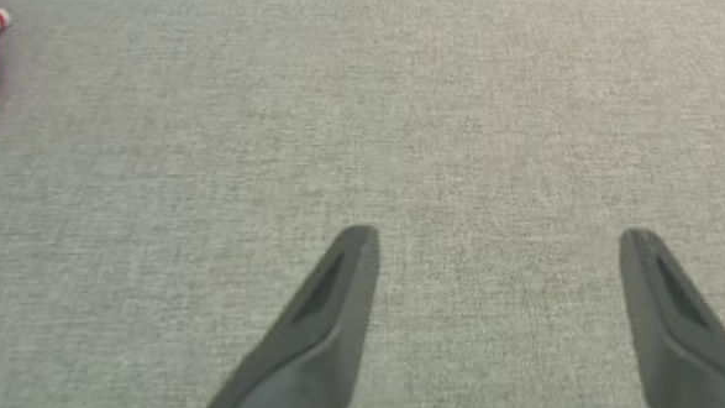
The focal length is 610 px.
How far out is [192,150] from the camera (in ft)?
0.674

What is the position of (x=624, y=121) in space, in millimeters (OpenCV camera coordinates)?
(92, -30, 202)

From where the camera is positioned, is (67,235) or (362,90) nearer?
(67,235)

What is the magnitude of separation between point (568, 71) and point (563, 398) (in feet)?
0.437

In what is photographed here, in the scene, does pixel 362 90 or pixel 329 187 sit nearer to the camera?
pixel 329 187

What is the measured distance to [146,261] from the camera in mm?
177

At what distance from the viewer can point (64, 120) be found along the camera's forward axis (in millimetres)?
220

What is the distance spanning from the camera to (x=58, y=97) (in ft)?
0.752

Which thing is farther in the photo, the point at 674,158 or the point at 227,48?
the point at 227,48

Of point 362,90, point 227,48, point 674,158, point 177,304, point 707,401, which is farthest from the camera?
point 227,48

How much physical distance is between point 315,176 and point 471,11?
0.383 feet

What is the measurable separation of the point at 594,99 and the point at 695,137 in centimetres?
3.9

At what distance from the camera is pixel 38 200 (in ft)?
0.639

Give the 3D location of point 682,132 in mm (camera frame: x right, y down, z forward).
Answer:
(111, -25, 196)

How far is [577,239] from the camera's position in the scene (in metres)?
0.169

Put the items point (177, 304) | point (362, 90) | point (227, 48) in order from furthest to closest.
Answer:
point (227, 48)
point (362, 90)
point (177, 304)

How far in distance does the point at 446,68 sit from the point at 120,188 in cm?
11.7

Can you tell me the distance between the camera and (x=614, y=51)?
232 millimetres

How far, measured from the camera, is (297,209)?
0.185 meters

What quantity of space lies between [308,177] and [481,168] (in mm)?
54

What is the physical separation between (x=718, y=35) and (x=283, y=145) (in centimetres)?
19.0

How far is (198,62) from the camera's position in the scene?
23.9 cm

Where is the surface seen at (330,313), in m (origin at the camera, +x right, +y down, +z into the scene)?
(-0.004, 0.015, 0.086)
